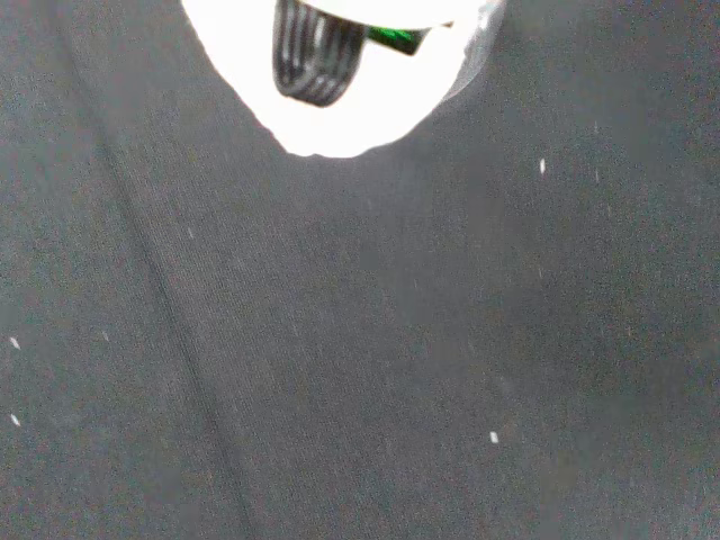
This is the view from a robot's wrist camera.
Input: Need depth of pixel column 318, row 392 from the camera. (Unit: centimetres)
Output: 17.7 cm
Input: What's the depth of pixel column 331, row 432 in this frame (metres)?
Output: 0.174 m
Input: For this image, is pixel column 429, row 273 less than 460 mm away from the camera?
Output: yep
